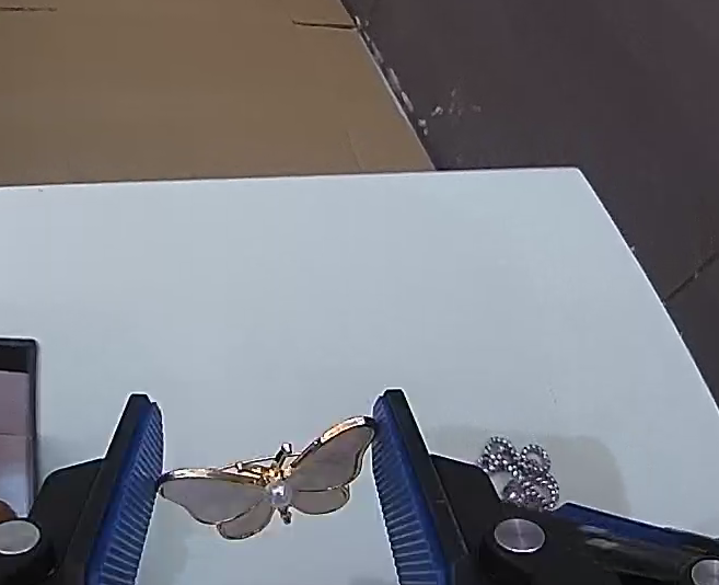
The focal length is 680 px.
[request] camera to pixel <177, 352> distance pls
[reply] The camera is 222 mm from pixel <177, 352>.
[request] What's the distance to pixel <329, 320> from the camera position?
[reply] Looks like 255 mm.
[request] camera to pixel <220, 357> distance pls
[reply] Maybe 228 mm.
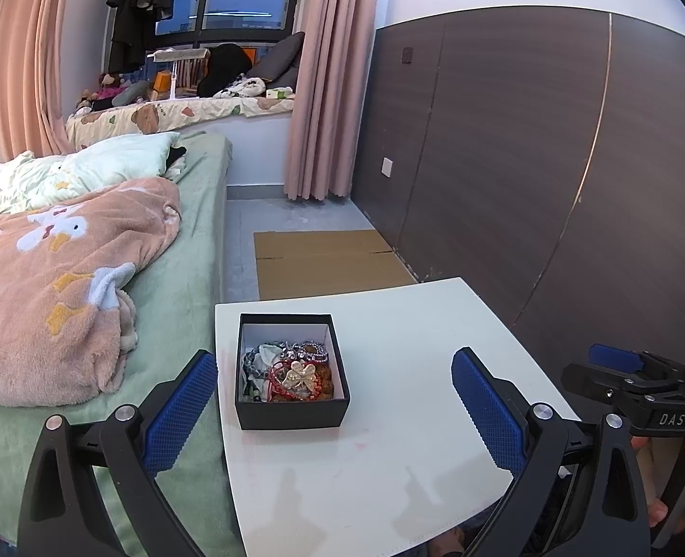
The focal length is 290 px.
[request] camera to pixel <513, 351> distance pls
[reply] The camera is 400 mm from pixel <513, 351>.
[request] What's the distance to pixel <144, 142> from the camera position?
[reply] Looks like 725 mm.
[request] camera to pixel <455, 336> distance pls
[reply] Maybe 422 mm.
